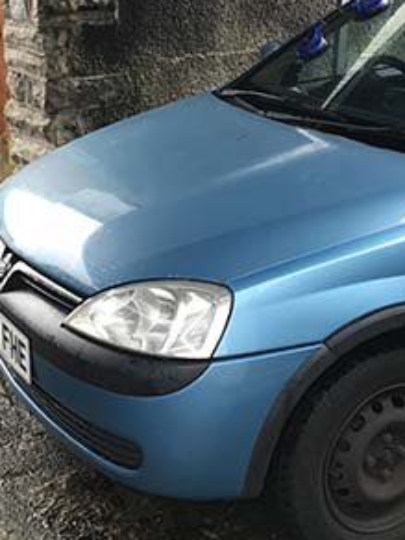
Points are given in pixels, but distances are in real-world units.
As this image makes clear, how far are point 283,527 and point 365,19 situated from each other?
1.95 m

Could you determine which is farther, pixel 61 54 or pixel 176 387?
pixel 61 54

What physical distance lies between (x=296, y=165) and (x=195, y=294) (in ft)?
2.06

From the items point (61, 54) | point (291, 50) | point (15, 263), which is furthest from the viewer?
point (61, 54)

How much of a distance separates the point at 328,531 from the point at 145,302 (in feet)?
2.78

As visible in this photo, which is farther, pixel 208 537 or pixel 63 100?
pixel 63 100

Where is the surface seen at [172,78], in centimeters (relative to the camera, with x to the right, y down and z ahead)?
(-16, -105, 533)

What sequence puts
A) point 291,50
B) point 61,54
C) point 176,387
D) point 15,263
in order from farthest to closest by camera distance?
1. point 61,54
2. point 291,50
3. point 15,263
4. point 176,387

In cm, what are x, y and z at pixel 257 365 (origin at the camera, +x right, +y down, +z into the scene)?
(14, 24, 250)

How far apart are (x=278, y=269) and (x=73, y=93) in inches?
110

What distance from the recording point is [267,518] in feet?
10.3

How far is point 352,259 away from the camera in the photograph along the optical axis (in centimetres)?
258

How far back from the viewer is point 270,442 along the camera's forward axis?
2597 mm

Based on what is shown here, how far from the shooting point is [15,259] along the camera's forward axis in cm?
299

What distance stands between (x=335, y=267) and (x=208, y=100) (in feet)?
4.39

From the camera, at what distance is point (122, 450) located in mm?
2646

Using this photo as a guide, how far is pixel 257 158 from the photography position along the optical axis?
9.96 feet

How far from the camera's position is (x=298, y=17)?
5.75 metres

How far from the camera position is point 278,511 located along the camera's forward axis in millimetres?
2792

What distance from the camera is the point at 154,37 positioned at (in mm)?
5179

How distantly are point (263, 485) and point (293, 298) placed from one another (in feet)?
1.76

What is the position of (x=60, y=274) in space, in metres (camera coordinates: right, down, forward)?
(-0.40, 0.01, 2.78)

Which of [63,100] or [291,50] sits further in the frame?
[63,100]
